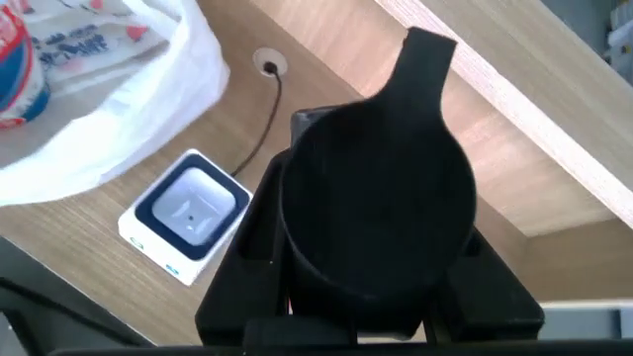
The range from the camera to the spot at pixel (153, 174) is 0.38 metres.
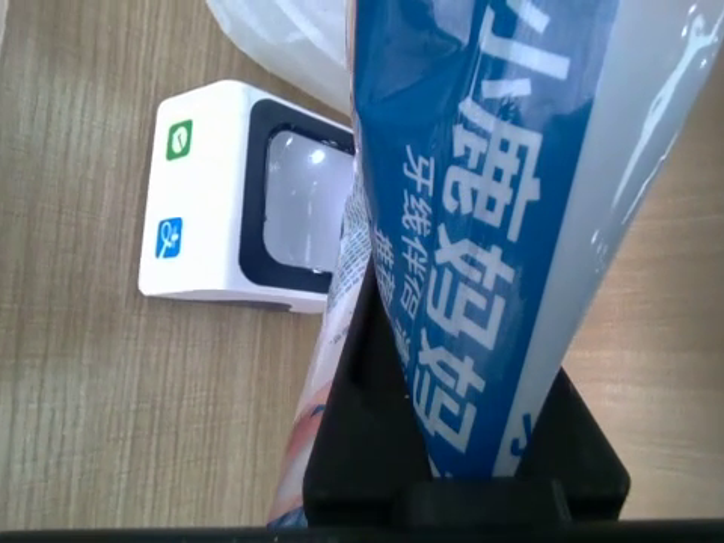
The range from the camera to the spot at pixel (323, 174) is 0.27 metres.
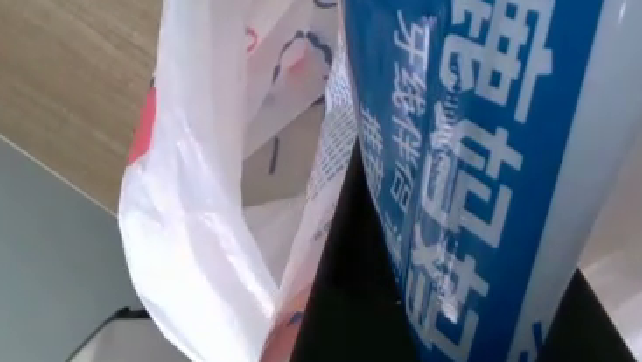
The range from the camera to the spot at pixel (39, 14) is 0.29 metres.
